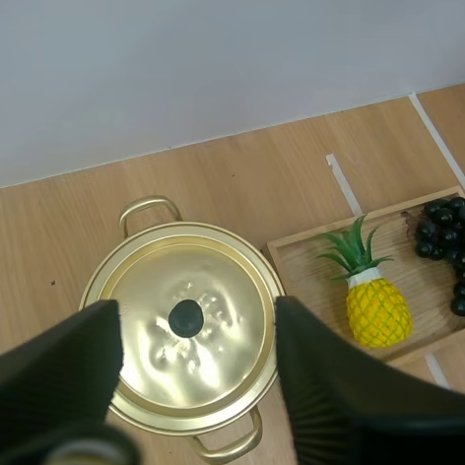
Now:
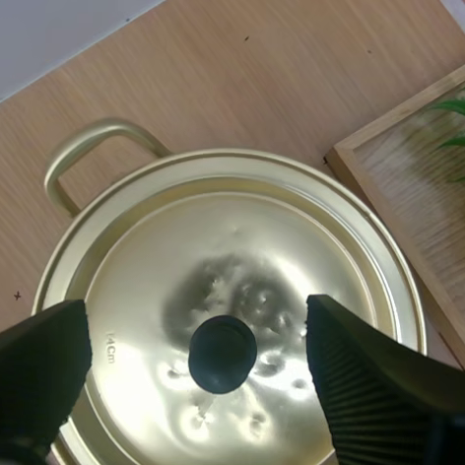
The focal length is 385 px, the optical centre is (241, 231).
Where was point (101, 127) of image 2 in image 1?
[157, 198]
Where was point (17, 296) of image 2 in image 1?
[53, 283]
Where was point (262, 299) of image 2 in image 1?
[212, 300]
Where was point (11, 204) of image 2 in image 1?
[68, 227]
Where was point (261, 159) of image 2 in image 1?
[227, 234]
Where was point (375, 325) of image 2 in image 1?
[265, 329]
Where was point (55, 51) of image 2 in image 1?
[124, 152]
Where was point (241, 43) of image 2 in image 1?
[229, 177]
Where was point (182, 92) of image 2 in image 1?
[190, 193]
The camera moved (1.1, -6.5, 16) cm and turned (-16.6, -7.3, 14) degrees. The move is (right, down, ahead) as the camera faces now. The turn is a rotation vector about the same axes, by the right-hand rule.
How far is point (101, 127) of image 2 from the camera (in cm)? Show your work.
In image 1: (157, 198)
Lens distortion: small
Corrected for the turn = (157, 198) rotated by (16.6, 7.3, -14) degrees = (184, 99)
Parallax in x = 184 - 101 = 83 px
Pixels from centre = 184 - 241 = -57 px
Depth = (focal length * move right - pixels from centre * move ahead) / parallax = (385 * 1.1 - (-57) * 16) / 83 = (423.5 - (-912)) / 83 = 1335.5 / 83 = 16.1 cm
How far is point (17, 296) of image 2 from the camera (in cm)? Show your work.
In image 1: (53, 283)
Lens distortion: small
Corrected for the turn = (53, 283) rotated by (16.6, 7.3, -14) degrees = (116, 208)
Parallax in x = 116 - 17 = 99 px
Pixels from centre = 116 - 241 = -125 px
Depth = (focal length * move right - pixels from centre * move ahead) / parallax = (385 * 1.1 - (-125) * 16) / 99 = (423.5 - (-2000)) / 99 = 2423.5 / 99 = 24.5 cm
